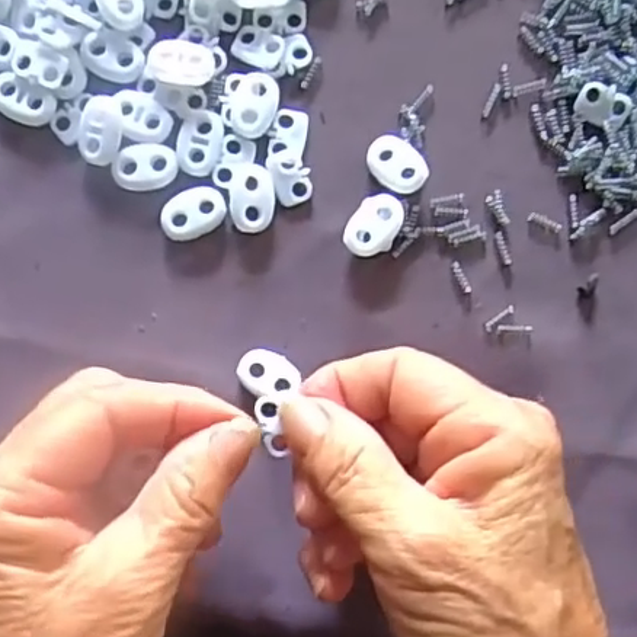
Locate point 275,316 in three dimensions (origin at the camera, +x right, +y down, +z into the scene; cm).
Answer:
(-1.5, -0.1, 28.0)

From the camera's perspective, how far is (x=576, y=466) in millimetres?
283

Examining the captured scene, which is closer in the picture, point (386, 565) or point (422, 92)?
point (386, 565)

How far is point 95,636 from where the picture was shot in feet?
0.648

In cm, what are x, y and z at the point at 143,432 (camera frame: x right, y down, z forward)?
(-4.8, 3.1, 22.0)

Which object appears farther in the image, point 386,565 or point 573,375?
point 573,375

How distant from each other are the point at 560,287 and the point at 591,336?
0.066 feet

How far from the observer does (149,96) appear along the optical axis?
278 millimetres

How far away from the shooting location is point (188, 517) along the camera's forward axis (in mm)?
215

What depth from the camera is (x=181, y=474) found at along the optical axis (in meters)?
0.217

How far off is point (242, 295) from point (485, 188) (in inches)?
3.64

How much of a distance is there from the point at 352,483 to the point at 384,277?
9.4 cm

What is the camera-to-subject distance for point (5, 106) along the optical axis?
0.906ft

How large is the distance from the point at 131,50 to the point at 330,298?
0.357ft

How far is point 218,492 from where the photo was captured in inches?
8.71

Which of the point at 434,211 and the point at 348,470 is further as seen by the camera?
the point at 434,211

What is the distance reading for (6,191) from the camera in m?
0.280

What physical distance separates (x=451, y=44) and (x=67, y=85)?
0.134 metres

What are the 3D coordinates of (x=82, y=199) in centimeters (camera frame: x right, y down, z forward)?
(-8.2, -4.1, 28.1)

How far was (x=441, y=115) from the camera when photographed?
0.935 ft

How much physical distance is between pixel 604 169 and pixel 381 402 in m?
0.123
